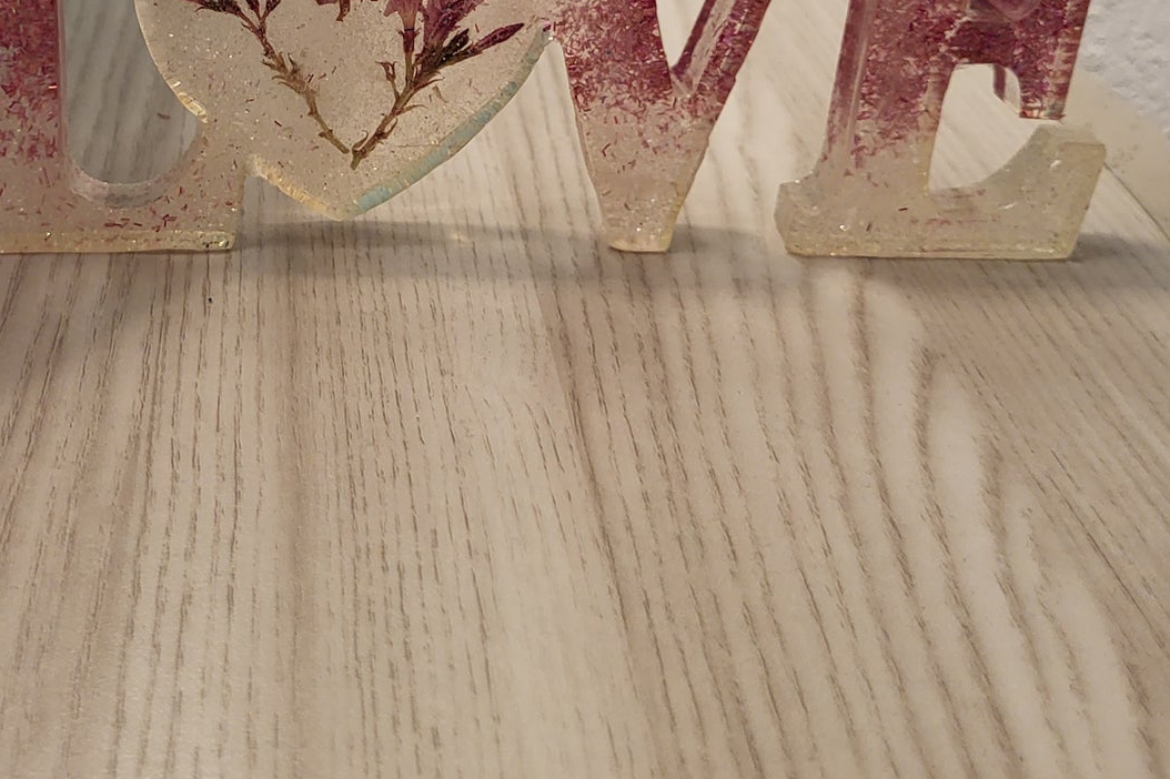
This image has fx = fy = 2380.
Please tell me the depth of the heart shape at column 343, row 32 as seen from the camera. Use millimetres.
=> That's 389 millimetres.
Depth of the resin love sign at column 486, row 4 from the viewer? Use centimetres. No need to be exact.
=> Roughly 39 centimetres.
